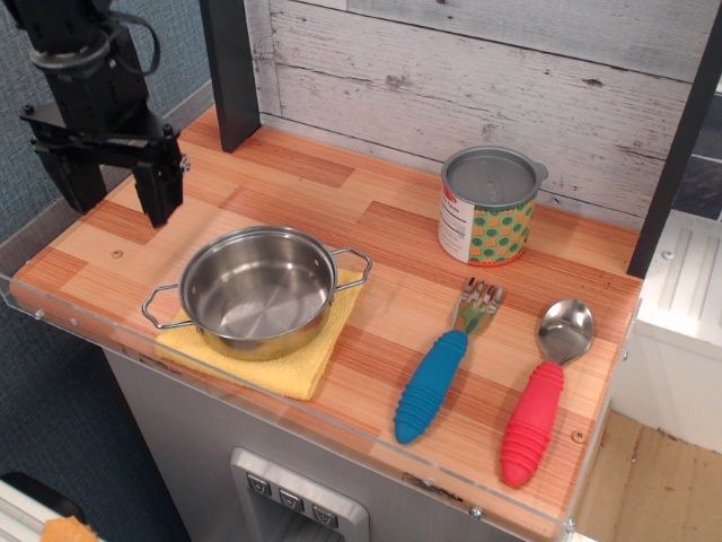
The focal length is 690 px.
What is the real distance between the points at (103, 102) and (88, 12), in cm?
4.6
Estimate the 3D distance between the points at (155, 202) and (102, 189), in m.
0.07
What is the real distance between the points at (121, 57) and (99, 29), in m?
0.02
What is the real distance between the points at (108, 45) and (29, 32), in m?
0.04
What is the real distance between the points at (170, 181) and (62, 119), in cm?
6.9
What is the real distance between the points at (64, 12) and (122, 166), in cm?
9.3
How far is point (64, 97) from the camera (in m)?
0.37
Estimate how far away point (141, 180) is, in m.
0.39
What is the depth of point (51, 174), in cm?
41.3
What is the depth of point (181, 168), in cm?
39.1
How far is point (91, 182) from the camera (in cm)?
43.5
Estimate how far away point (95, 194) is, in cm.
44.1
